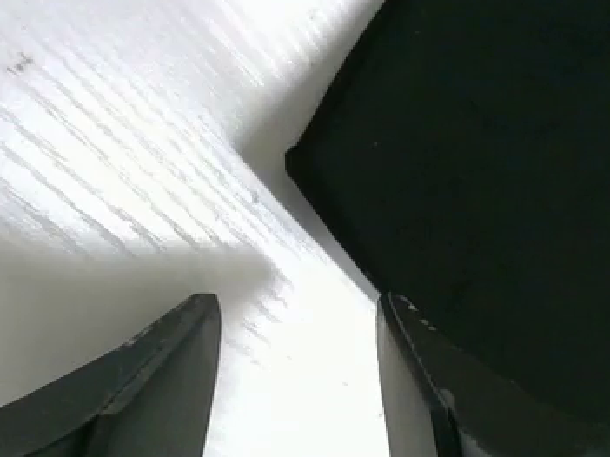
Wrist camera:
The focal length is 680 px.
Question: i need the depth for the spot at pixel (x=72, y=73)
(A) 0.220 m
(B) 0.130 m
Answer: B

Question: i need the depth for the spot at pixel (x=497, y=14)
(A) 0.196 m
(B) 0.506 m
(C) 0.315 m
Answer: A

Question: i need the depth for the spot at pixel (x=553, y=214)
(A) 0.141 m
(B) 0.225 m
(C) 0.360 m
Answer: B

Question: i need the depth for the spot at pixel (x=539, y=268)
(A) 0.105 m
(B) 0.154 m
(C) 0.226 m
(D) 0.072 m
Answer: C

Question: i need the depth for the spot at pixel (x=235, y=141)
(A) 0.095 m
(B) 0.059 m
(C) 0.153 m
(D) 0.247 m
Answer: C

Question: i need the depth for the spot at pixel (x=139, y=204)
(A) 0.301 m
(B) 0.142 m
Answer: B

